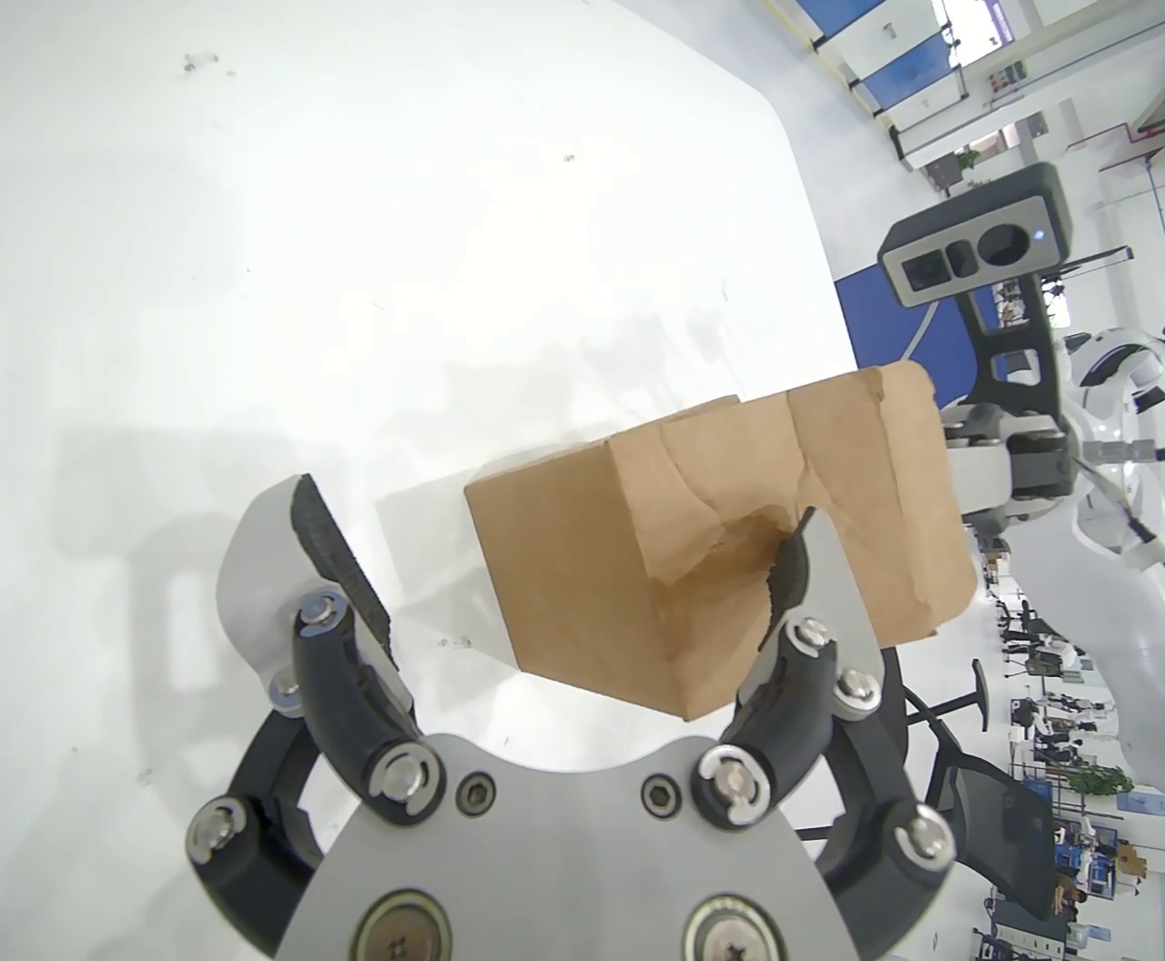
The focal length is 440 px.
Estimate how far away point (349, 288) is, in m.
0.157
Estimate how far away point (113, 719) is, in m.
0.102
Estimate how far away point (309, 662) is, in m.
0.070
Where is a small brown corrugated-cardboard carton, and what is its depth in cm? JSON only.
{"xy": [612, 622], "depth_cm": 13.0}
